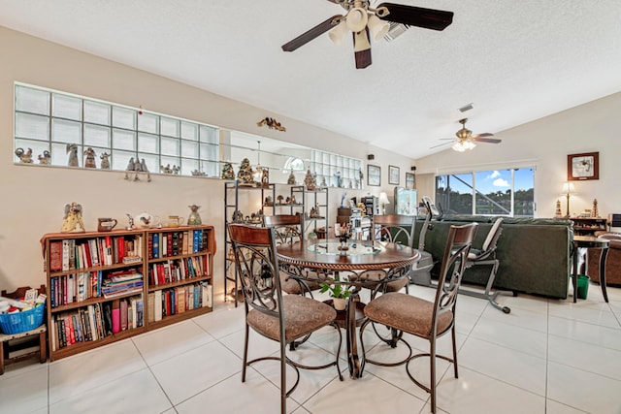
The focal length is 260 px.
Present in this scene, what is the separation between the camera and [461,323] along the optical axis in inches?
98.2

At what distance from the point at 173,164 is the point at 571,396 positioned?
12.2 feet

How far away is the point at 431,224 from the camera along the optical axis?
3703mm

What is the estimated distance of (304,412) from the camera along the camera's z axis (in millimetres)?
1431

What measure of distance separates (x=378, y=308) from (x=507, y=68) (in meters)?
3.86

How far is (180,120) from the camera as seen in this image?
2.91 metres

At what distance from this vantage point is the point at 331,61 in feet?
9.41

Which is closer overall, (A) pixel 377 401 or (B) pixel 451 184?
(A) pixel 377 401

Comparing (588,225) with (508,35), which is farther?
(588,225)

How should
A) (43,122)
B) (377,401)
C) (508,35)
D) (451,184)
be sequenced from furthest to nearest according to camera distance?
(451,184) → (508,35) → (43,122) → (377,401)

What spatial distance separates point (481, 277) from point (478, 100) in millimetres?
2976

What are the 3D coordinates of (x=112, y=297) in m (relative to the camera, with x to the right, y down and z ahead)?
(-1.67, 0.76, 2.17)

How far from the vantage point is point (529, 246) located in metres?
3.08

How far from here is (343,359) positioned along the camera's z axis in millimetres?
1923

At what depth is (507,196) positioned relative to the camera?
6559 mm

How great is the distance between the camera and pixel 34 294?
1952mm

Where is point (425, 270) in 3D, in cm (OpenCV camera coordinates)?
(154, 86, 347)

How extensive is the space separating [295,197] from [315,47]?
2102mm

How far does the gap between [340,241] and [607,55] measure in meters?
4.76

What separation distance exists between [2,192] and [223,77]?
2102mm

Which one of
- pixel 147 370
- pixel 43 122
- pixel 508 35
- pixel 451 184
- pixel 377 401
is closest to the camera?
pixel 377 401

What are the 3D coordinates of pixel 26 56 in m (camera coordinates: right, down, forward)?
(-2.24, -1.19, 2.04)
